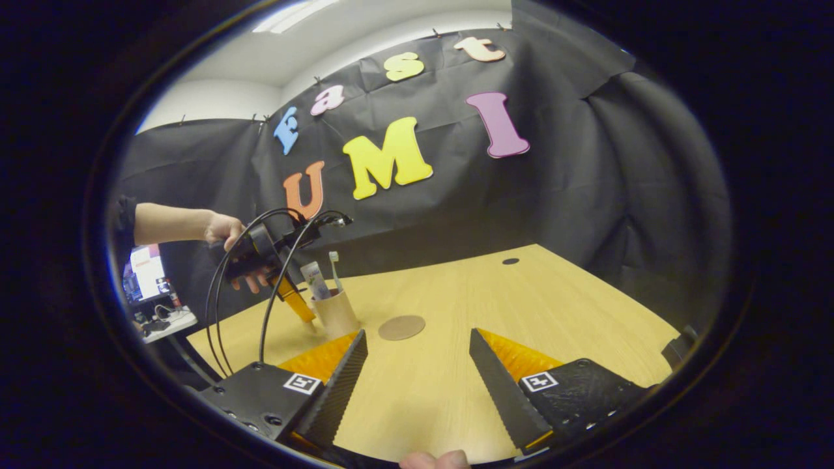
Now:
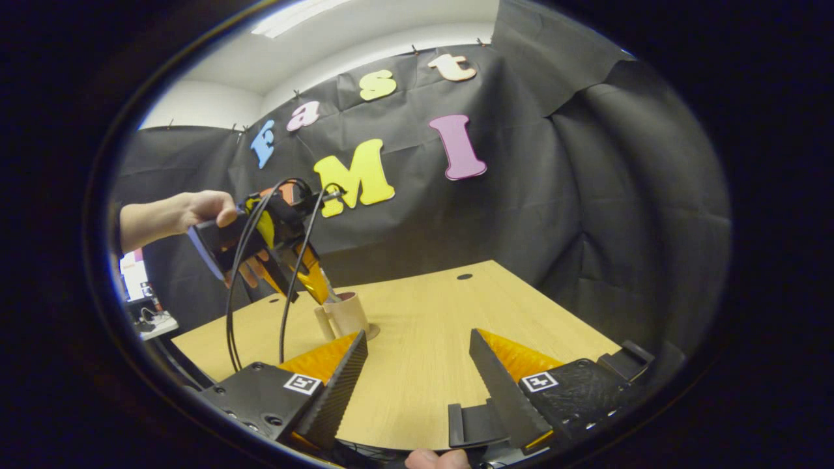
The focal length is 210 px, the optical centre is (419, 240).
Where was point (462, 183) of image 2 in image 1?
[505, 162]
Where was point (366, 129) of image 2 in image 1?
[397, 109]
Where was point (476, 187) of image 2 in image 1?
[519, 166]
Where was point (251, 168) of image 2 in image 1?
[276, 155]
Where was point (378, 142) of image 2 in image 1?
[411, 120]
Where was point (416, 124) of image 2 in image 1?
[450, 101]
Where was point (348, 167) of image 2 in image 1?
[380, 146]
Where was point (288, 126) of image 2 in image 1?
[312, 111]
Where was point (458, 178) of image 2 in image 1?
[501, 156]
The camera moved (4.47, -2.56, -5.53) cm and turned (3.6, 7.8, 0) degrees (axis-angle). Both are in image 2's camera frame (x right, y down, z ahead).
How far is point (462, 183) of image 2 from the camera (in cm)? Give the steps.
Match in image 1: (505, 162)
Lens distortion: too large to triangulate
Estimated depth ≈ 71.7 cm
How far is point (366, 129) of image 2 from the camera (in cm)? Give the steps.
Match in image 1: (397, 109)
Lens distortion: too large to triangulate
Estimated depth ≈ 81.3 cm
